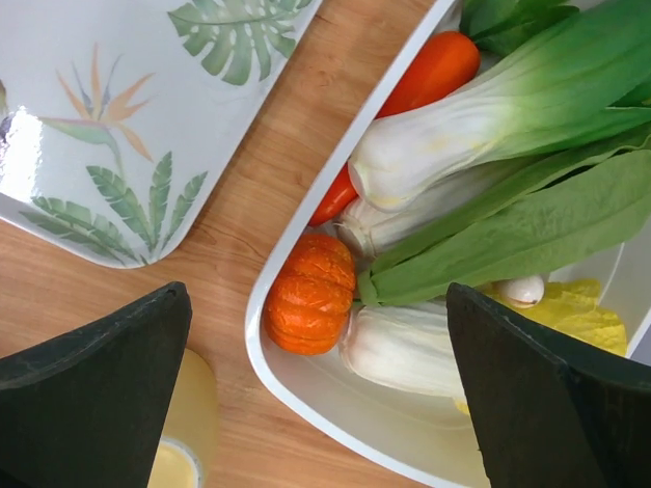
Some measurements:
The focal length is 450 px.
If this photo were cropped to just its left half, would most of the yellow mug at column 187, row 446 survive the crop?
yes

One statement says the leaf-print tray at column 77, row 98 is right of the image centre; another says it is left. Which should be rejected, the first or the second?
the first

